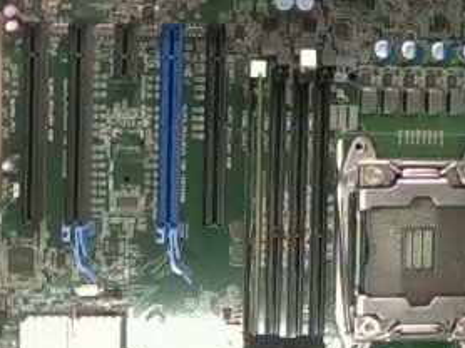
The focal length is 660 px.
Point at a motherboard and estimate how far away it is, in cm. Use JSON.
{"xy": [191, 144], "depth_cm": 30.3}
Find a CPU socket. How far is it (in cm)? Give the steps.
Location: (420, 270)
Edges: (422, 159), (422, 338)
Span in pixels = 338 - 159 = 179 px
Actual span ≈ 8.3 cm
Depth = focal length × actual span / span in pixels = 660 × 8.3 / 179 = 30.6 cm
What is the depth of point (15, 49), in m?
0.298
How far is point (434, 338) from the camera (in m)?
0.304
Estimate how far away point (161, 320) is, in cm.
30.2
